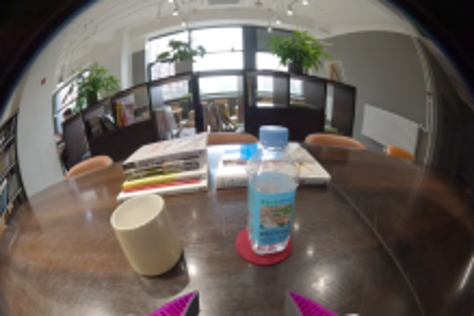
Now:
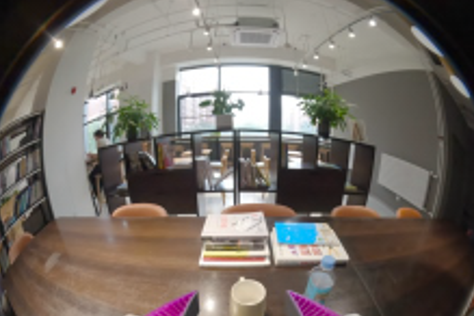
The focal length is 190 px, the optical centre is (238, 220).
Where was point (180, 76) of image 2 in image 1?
[150, 46]
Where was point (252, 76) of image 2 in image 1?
[224, 37]
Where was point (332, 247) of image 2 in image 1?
[303, 164]
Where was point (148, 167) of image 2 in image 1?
[108, 129]
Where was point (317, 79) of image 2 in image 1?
[293, 37]
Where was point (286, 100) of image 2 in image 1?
[261, 57]
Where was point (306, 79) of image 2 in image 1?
[282, 37]
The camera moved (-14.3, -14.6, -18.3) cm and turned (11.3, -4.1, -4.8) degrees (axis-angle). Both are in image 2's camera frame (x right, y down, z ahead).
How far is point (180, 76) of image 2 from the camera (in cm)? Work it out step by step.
In image 1: (150, 46)
Lens distortion: too large to triangulate
Depth by eye ≈ 463.9 cm
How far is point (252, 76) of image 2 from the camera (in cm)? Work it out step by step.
In image 1: (224, 37)
Lens distortion: too large to triangulate
Depth by eye ≈ 472.5 cm
